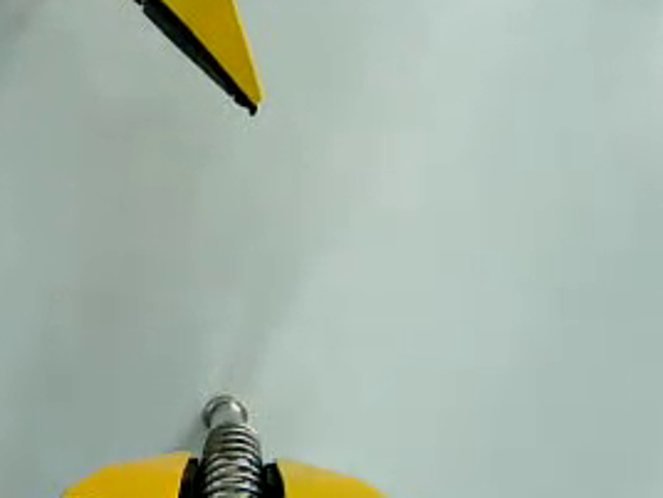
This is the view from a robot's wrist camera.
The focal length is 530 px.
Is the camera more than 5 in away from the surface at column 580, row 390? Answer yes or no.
Yes
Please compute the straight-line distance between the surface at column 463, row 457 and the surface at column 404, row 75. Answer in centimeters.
My estimate is 18.0 cm.
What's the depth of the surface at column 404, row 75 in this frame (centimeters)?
Roughly 24.7 cm.
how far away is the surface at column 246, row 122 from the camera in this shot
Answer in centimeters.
I'd estimate 22.3 cm.
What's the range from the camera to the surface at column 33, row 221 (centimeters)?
That's 19.3 cm.
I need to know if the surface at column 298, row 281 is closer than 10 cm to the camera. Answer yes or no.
No
